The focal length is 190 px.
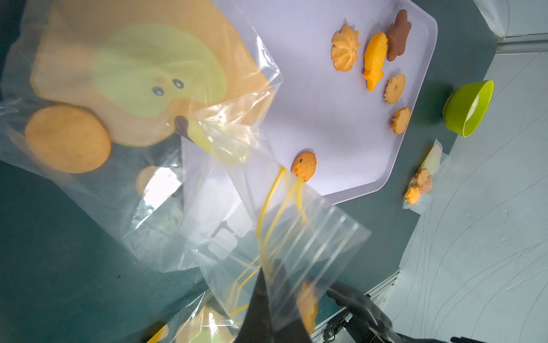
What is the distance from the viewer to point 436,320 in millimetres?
651

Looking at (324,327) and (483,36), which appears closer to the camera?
(483,36)

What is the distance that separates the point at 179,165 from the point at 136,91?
0.058 meters

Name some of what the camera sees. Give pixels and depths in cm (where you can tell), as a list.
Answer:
- resealable bag (284, 237)
- speckled round cookie (304, 166): 25.3 cm

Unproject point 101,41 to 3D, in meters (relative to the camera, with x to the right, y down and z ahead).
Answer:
(-0.097, -0.066, 0.109)

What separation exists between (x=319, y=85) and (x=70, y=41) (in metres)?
0.208

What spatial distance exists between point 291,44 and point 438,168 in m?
0.562

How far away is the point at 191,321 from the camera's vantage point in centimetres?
24.6

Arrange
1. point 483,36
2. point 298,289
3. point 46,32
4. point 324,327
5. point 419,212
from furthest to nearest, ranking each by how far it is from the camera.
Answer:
point 419,212
point 324,327
point 483,36
point 46,32
point 298,289

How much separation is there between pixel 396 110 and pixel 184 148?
34.5 cm

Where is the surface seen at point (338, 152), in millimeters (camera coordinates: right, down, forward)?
(101, -18, 288)

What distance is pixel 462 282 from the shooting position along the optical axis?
59.3 centimetres

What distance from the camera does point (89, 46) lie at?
0.108m

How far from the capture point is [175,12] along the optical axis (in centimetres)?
11.9

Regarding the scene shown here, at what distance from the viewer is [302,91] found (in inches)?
8.52

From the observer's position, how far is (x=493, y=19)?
41.1 cm

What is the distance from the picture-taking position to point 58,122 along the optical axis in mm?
110

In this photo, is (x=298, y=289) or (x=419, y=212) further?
(x=419, y=212)
